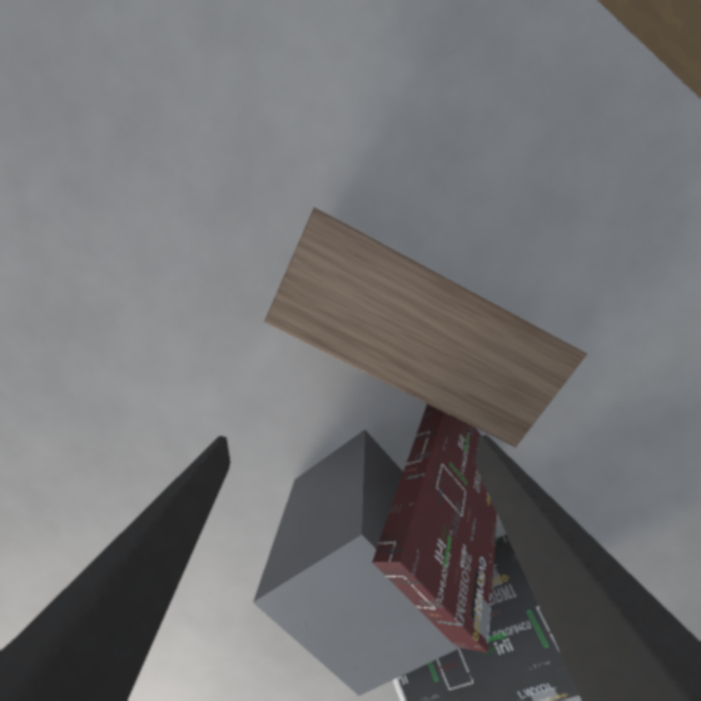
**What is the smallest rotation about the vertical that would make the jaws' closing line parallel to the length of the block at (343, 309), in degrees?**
27°

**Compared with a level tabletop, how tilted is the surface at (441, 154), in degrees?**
0°

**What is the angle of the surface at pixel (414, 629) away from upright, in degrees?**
90°

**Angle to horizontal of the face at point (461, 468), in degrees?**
63°

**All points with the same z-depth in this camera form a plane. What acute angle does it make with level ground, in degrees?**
16°

